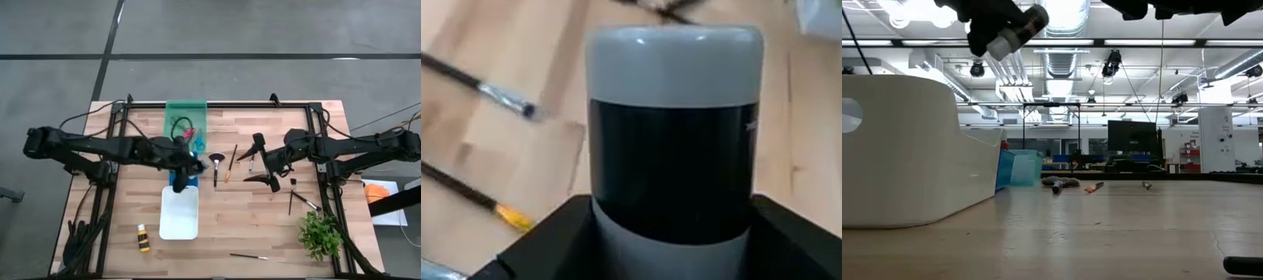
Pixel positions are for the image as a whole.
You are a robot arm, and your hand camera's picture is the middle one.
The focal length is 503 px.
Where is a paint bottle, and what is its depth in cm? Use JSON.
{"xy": [677, 192], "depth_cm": 8.6}
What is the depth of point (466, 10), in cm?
45.6
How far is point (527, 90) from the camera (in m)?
0.416
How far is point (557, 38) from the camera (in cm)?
46.0
